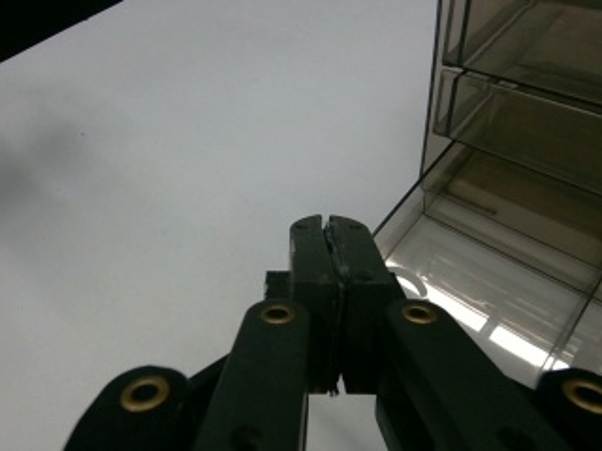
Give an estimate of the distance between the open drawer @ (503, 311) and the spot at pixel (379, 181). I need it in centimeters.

8.9 centimeters

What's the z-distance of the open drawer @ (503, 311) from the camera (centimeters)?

16.5 centimeters

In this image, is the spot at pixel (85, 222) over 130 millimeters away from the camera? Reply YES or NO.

YES

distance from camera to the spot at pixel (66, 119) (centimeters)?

30.9 centimeters

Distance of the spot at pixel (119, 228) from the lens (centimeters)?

22.7 centimeters

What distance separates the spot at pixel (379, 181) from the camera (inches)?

8.6 inches

